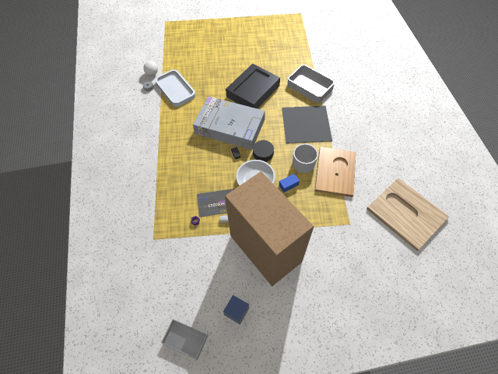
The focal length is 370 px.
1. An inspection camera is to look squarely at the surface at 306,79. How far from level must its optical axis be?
Around 90 degrees.
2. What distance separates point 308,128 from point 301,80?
Around 15 cm.
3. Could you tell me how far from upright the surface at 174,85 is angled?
Around 90 degrees.
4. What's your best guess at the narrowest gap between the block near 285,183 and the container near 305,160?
Around 2 cm.
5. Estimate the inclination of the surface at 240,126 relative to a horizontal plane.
Around 0 degrees.
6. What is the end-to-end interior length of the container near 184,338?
Around 6 cm.
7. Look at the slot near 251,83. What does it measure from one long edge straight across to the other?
Around 4 cm.
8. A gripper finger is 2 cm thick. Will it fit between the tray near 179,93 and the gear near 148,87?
No.
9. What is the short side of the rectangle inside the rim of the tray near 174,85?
Around 5 cm.
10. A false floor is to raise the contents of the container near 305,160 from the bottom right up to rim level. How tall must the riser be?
Around 4 cm.
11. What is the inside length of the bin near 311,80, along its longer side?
Around 9 cm.
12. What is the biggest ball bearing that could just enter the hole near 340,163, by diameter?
Around 3 cm.
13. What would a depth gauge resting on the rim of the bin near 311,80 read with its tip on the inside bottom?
Around 2 cm.
